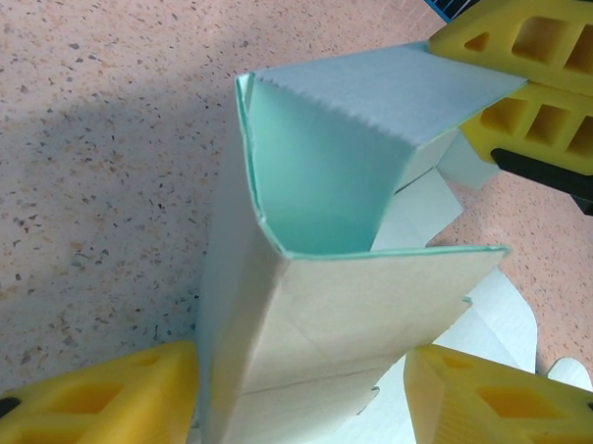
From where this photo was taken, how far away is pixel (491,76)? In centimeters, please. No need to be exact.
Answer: 10 centimeters
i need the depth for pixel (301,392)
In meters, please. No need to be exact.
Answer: 0.09 meters
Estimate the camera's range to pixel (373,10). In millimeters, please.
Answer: 410 millimeters
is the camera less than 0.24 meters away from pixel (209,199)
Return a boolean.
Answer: True
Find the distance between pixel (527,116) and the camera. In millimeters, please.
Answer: 107 millimeters
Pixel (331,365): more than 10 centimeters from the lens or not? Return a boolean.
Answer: False
